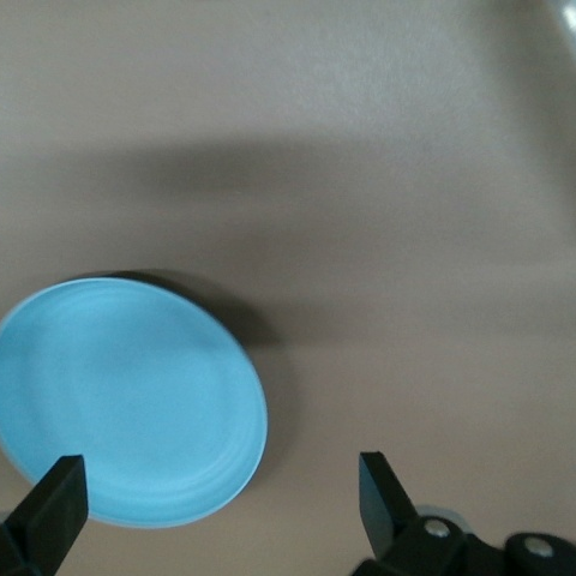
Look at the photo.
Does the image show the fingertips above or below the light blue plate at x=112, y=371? below
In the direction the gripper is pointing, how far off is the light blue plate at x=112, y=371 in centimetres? 17.1 centimetres
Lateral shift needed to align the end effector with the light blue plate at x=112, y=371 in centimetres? left: 9.1 centimetres
